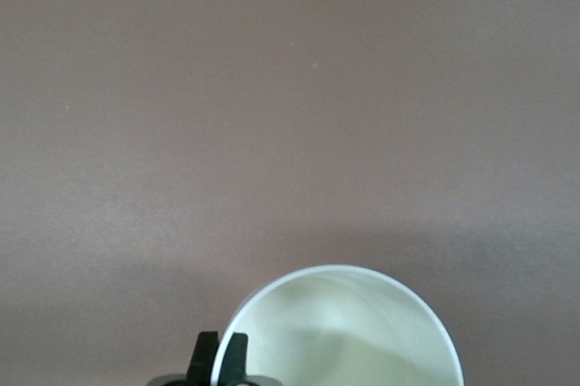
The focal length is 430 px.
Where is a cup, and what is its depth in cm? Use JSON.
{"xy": [342, 330], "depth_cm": 20.2}
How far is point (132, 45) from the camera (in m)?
0.304
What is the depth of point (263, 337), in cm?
20.5
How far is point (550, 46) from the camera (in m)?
0.297
